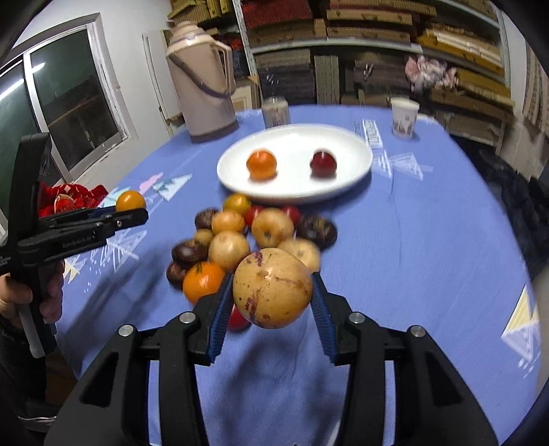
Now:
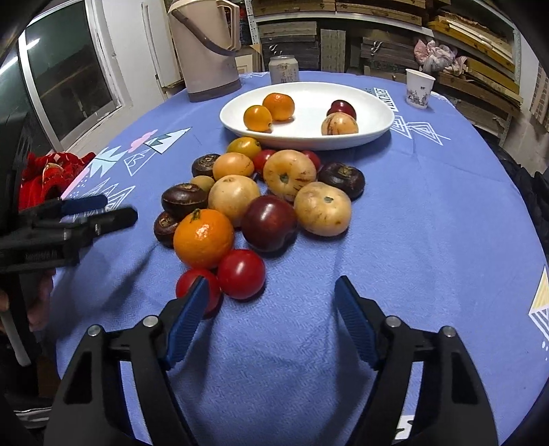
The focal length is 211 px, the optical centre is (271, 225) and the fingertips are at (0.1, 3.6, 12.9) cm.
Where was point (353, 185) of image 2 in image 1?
[325, 238]
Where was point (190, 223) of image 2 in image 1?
[195, 274]
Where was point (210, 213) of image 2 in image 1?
[210, 267]
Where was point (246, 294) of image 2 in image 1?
[237, 326]
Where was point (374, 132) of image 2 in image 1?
[352, 179]
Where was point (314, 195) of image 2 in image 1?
[289, 250]
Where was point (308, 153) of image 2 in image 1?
[289, 209]
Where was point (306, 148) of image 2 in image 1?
[289, 203]
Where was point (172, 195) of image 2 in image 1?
[179, 251]
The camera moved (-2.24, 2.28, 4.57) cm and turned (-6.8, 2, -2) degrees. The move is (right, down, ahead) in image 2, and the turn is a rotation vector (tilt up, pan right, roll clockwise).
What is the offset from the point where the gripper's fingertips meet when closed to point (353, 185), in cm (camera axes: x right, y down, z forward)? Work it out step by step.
Same point in image 1: (325, 238)
Lens distortion: too large to triangulate
Depth ≈ 17.1 cm
Right of the camera ≈ 7.2 cm
Down from the camera ≈ -3.5 cm
From the fingertips = (right, down, depth) - fingertips = (7.2, -3.5, 17.1) - (0.1, 3.6, 12.9) = (7.1, -7.1, 4.2) cm
Is that point where the fingertips would close? no
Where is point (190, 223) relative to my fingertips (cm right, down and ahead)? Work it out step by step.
Same point in image 1: (195, 274)
Lens distortion: too large to triangulate
Depth ≈ 13.7 cm
Right of the camera ≈ -5.5 cm
Down from the camera ≈ -0.2 cm
From the fingertips = (right, down, depth) - fingertips = (-5.5, -0.2, 13.7) - (0.1, 3.6, 12.9) = (-5.6, -3.8, 0.8) cm
Is that point where the fingertips would close? no
